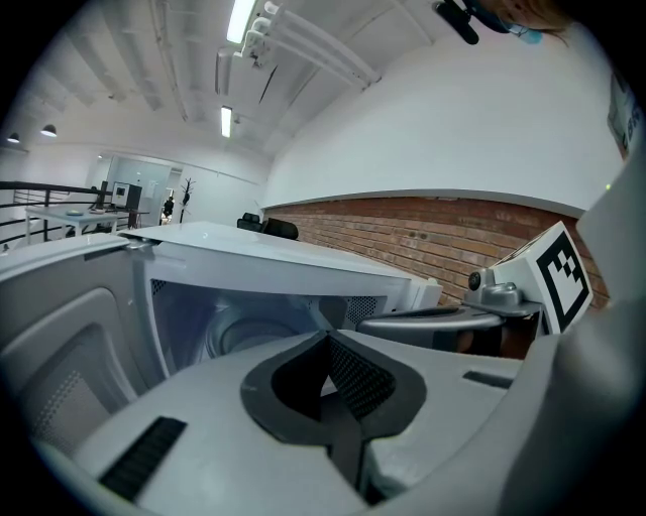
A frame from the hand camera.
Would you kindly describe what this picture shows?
A wide-angle view from a gripper shows an open white microwave in a bright room with a partly brick wall, ceiling lights and a table in the background.
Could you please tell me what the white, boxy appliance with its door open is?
It is a microwave oven.
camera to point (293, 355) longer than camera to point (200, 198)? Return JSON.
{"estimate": false}
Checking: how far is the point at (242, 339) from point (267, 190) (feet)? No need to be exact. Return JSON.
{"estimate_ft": 13}
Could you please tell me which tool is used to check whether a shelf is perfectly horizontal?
A spirit level
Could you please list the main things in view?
Microwave, gripper, black-and-white marker, brick wall, ceiling lights, table, railing
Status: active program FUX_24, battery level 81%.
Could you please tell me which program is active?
FUX_24
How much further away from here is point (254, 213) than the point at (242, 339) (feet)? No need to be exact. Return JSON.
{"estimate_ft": 13}
